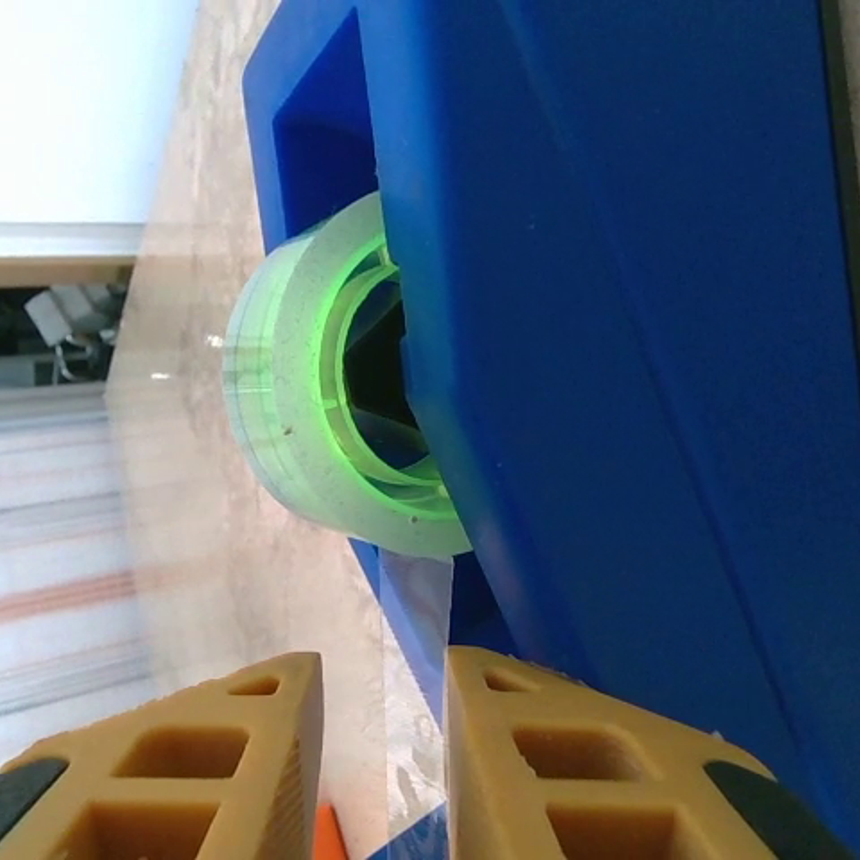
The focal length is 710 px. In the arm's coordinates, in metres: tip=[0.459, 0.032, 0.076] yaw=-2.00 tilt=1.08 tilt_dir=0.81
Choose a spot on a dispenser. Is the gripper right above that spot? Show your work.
Dispenser: pixel (656, 359)
Going straight down, the gripper lands at: (715, 583)
Offset right in the picture ≈ 0.022 m (as if seen from straight overhead; perspective puts the point's pixel left of the landing spot)
Offset up in the picture ≈ 0.043 m
Picture right, in the arm's axes = (cos(yaw), sin(yaw)) = (cos(-2.00), sin(-2.00)) = (-0.416, -0.909)
Picture up, in the arm's axes = (-sin(yaw), cos(yaw)) = (0.909, -0.416)
Move = offset right × picture right + offset up × picture up = 0.022 × (-0.416, -0.909) + 0.043 × (0.909, -0.416) = (0.030, -0.038) m
Target = tip + move = (0.459, 0.032) + (0.030, -0.038) = (0.489, -0.006) m
Length of the move = √(0.030² + (-0.038)²) = 0.048 m
Lined up (within 0.02 m)? 0.048 ≥ 0.02, so no
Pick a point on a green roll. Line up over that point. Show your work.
Green roll: pixel (325, 386)
Going straight down, the gripper lands at: (715, 583)
Offset right in the picture ≈ 0.005 m (as if seen from straight overhead; perspective puts the point's pixel left of the landing spot)
Offset up in the picture ≈ 0.041 m
Picture right, in the arm's axes = (cos(yaw), sin(yaw)) = (cos(-2.00), sin(-2.00)) = (-0.416, -0.909)
Picture up, in the arm's axes = (-sin(yaw), cos(yaw)) = (0.909, -0.416)
Move = offset right × picture right + offset up × picture up = 0.005 × (-0.416, -0.909) + 0.041 × (0.909, -0.416) = (0.035, -0.022) m
Target = tip + move = (0.459, 0.032) + (0.035, -0.022) = (0.494, 0.010) m
Length of the move = √(0.035² + (-0.022)²) = 0.041 m
Lined up already (within 0.02 m)? 0.041 ≥ 0.02, so no
